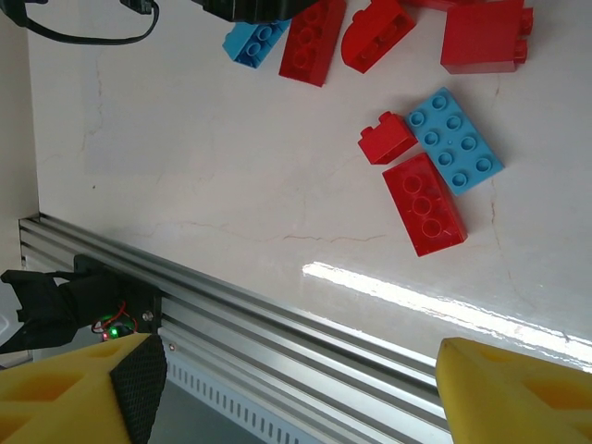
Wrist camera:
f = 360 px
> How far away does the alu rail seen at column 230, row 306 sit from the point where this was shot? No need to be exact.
0.39 m
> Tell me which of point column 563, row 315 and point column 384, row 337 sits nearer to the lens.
point column 563, row 315
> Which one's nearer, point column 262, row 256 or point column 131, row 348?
point column 131, row 348
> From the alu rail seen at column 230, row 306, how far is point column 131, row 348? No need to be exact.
0.32 m
